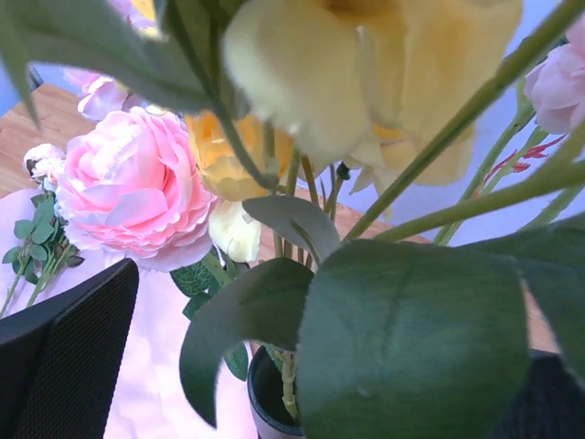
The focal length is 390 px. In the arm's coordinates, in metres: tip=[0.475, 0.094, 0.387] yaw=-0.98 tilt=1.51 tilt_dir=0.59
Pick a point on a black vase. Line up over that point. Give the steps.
Black vase: pixel (554, 412)
Where the gripper would land: (257, 380)
Offset right in the picture: about 0.047 m
Offset up in the picture: about -0.065 m
Picture right, in the arm's axes = (cos(yaw), sin(yaw)) = (cos(-0.98), sin(-0.98)) = (0.557, -0.830)
Picture up, in the arm's axes = (-sin(yaw), cos(yaw)) = (0.830, 0.557)
Move = offset right * picture right + offset up * picture up = 0.047 * (0.557, -0.830) + (-0.065) * (0.830, 0.557) = (-0.028, -0.075) m
Goal = tip + move = (0.475, 0.094) + (-0.028, -0.075) = (0.447, 0.019) m
Distance to move = sqrt((-0.028)^2 + (-0.075)^2) = 0.080 m
Lined up already (within 0.02 m)? 0.080 >= 0.02, so no
